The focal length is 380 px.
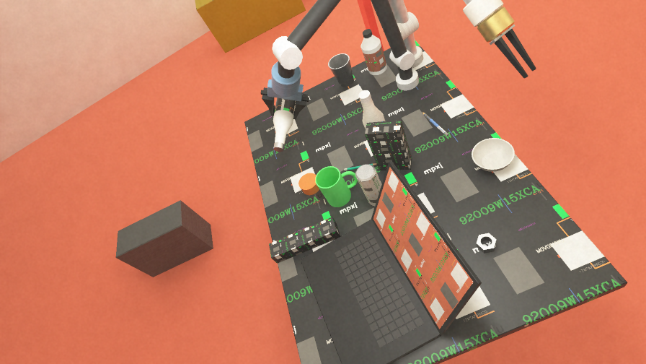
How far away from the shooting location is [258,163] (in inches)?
52.14

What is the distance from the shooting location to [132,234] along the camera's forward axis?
195.7 centimetres

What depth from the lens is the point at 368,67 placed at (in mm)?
1358

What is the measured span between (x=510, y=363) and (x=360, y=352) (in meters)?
0.787

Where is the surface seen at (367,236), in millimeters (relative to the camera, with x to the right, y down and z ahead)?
(116, 143, 1010)

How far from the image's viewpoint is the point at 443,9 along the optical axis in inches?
99.46

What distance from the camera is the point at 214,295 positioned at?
75.62 inches

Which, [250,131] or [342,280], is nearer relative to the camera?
[342,280]

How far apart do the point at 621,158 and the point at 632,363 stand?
2.653 feet

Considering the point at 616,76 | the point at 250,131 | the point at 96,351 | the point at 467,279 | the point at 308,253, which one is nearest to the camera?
the point at 467,279

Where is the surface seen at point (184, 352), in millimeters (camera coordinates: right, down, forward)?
(-651, 797, 1804)

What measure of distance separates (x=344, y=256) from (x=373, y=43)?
711mm

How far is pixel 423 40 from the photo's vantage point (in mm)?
2428

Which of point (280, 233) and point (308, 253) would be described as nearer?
point (308, 253)

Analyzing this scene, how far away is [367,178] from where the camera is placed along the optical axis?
963 millimetres

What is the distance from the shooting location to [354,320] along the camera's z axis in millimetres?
902

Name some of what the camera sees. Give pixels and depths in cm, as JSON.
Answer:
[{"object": "box", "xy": [388, 144], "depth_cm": 101.4}, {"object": "can", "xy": [369, 182], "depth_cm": 96.9}, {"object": "bottle", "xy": [282, 121], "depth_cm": 113.2}, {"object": "cylinder", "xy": [308, 184], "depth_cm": 115.3}]

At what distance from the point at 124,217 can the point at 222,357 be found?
126.0 centimetres
